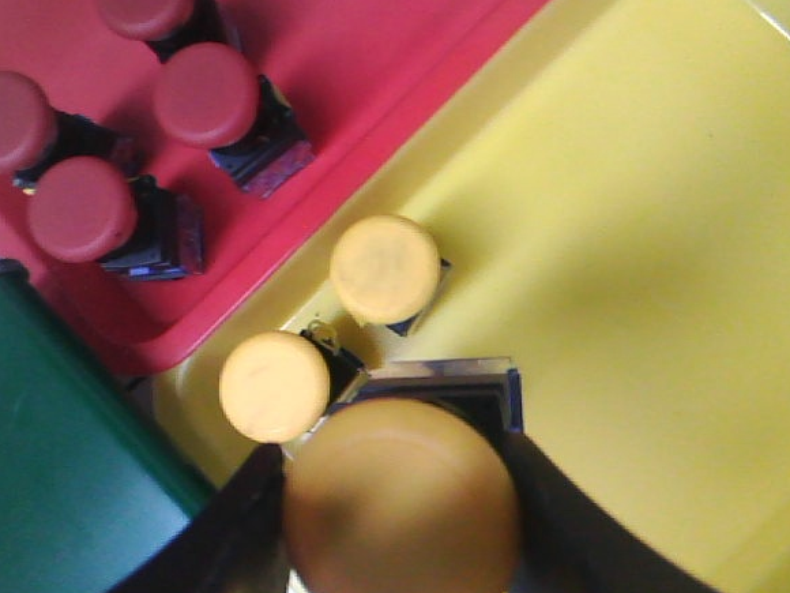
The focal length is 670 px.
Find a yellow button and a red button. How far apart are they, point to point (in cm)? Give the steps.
Yellow button: pixel (275, 375), depth ≈ 22.9 cm
Red button: pixel (82, 216), depth ≈ 24.1 cm
Gap across the image ≈ 9.0 cm
Depth gap = 24.1 − 22.9 = 1.2 cm
Total distance = √(gap across the image² + depth gap²) = √(9.0² + 1.2²) = 9.1 cm
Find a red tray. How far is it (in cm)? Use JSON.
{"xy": [364, 68], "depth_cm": 31.0}
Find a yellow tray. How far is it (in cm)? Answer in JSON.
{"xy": [617, 188], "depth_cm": 28.9}
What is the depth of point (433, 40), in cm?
30.7
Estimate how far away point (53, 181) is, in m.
0.243
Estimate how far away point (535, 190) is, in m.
0.295
